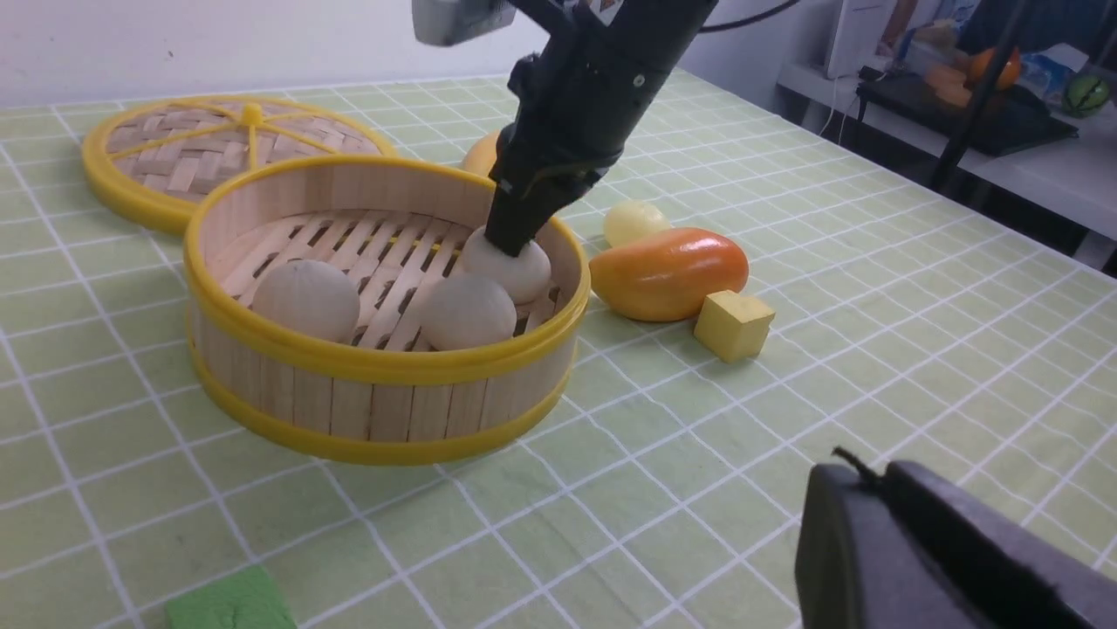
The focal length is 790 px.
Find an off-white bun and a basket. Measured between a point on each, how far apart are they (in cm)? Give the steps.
Off-white bun: at (521, 273), depth ~ 46.6 cm
Basket: at (378, 400), depth ~ 37.0 cm
Gap in the image plane ~ 9.0 cm
Depth gap = 46.6 - 37.0 = 9.6 cm
Distance = sqrt(gap in the image plane**2 + depth gap**2) = sqrt(9.0**2 + 9.6**2) = 13.2 cm
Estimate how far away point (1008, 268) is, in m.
0.761
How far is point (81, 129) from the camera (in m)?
0.611
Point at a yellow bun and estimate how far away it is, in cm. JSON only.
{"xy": [478, 151], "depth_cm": 66.0}
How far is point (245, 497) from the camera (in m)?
0.358
